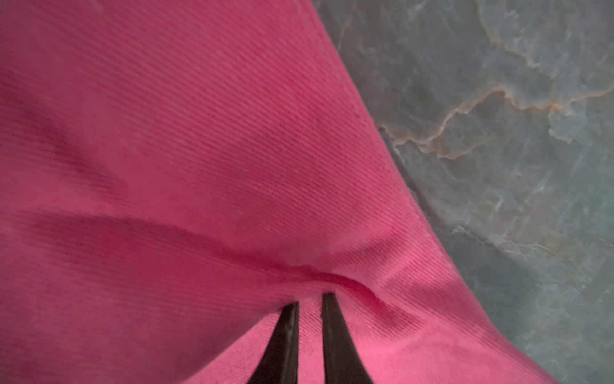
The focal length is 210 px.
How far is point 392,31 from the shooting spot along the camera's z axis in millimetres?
72

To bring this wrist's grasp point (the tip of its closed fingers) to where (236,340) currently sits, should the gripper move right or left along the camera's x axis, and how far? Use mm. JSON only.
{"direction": "left", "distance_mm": 32}

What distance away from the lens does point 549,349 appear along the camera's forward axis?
190mm

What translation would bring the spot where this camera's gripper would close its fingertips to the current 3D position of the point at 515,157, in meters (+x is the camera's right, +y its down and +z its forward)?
(0.099, -0.064, 0.008)

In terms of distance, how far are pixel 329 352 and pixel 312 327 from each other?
32 mm

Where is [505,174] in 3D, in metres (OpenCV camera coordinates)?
(0.096, -0.005, 0.106)

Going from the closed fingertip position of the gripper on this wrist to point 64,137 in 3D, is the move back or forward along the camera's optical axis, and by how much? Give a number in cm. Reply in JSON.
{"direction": "back", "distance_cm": 3.6}

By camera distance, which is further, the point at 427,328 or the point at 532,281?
the point at 532,281

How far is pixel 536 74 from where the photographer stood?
91 millimetres

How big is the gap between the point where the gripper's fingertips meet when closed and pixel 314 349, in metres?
0.024

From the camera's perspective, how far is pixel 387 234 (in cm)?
8.7

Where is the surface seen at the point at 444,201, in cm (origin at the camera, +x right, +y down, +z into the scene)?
(6.3, 0.7, 10.2)

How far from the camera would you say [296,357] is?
0.083 meters

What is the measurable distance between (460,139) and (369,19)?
6.0cm

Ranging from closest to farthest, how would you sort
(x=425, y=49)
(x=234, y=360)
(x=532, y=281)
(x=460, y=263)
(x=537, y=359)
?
(x=425, y=49) < (x=234, y=360) < (x=460, y=263) < (x=532, y=281) < (x=537, y=359)

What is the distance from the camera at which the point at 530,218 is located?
0.400 ft

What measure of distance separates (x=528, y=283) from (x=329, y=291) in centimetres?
15.1

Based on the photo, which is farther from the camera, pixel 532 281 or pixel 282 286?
pixel 532 281

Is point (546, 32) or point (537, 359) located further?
point (537, 359)

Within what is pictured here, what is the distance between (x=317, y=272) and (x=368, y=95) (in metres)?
0.068

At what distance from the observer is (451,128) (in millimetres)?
89

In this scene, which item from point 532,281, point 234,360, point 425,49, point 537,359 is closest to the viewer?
point 425,49

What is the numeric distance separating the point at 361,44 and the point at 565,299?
0.786 feet

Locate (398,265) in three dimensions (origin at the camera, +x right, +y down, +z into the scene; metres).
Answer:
(0.037, 0.031, 0.091)

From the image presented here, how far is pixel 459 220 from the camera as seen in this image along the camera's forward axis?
0.109 m

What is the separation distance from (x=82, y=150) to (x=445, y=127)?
0.124 m

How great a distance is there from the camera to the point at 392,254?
89 mm
